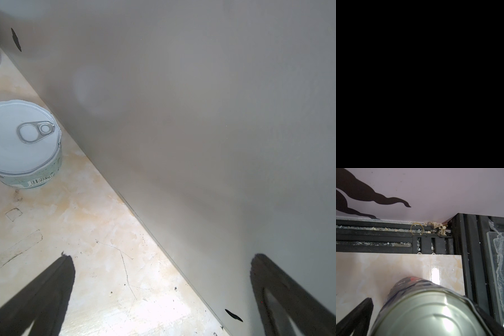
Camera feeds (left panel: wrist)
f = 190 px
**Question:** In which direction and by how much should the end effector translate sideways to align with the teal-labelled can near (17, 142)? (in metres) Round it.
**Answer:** With respect to the gripper tips, the lateral displacement of the teal-labelled can near (17, 142) is 0.14m left.

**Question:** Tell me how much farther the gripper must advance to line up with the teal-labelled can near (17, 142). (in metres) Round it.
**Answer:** Along the tool axis, the teal-labelled can near (17, 142) sits beyond the tool tip by 0.11m.

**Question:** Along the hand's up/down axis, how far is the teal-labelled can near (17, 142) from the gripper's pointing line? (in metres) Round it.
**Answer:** In the gripper's frame, the teal-labelled can near (17, 142) sits relative to its pointing line, up or down, at 0.02m up.

